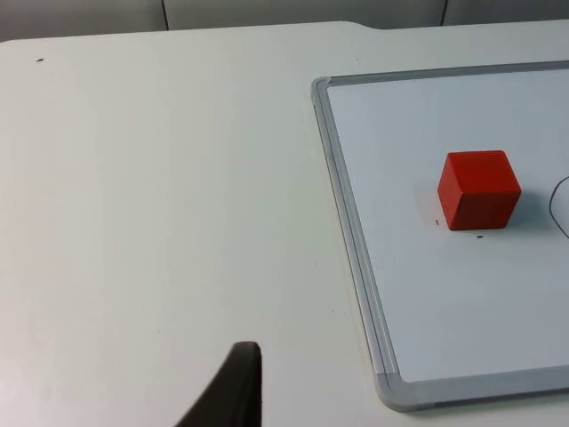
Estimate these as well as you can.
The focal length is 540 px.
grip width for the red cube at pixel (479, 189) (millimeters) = 74
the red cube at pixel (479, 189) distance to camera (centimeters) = 44.5
